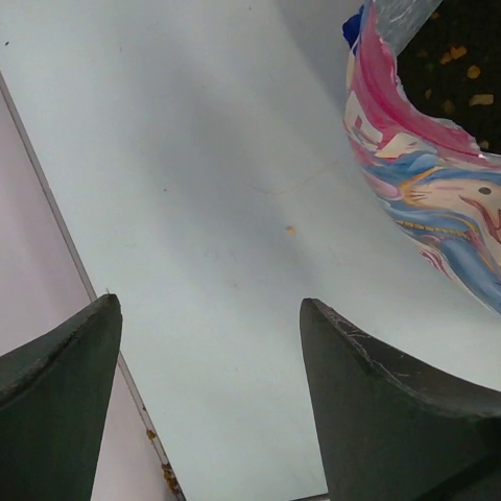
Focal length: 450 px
The gap from the gripper tips to the brown kibble @ (481, 99) is around 27.8 cm.
